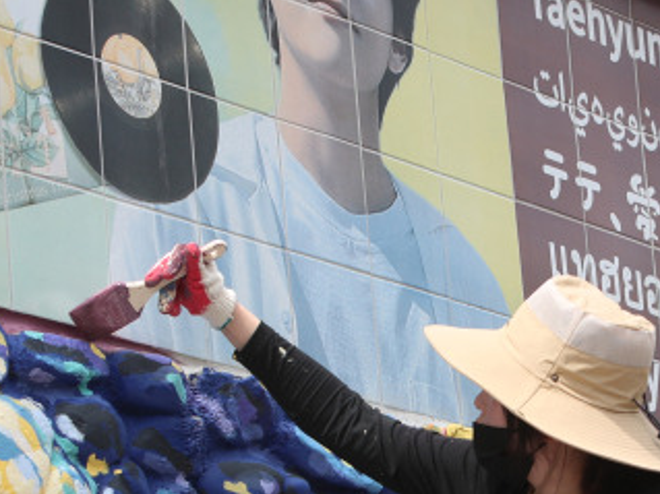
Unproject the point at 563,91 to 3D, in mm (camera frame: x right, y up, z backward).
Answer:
(594, 395, -5869)

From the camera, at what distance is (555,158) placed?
5.76 m

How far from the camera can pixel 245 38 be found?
5.03m

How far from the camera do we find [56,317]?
442 centimetres

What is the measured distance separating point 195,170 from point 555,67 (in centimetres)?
139

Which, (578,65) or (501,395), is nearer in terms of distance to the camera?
(501,395)

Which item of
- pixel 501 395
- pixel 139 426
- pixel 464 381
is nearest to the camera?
pixel 501 395

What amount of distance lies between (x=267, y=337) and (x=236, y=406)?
542 mm

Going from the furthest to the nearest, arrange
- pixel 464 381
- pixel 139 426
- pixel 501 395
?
pixel 464 381 > pixel 139 426 > pixel 501 395

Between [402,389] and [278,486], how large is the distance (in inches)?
22.1

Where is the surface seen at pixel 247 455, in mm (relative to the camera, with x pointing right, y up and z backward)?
(-168, -423, -4681)

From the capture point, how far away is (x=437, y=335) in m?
4.05

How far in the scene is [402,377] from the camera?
5.14 meters

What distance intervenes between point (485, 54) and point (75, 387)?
5.64 ft

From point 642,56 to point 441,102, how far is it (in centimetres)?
88

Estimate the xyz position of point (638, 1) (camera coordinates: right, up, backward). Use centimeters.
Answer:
(83, 66, -619)

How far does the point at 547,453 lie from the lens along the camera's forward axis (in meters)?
3.84

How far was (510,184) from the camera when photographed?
560cm

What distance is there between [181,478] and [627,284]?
5.59ft

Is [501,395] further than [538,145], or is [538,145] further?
[538,145]

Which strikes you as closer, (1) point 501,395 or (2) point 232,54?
(1) point 501,395

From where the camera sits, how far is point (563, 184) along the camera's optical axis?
576 centimetres

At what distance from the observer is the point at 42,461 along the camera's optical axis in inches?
166
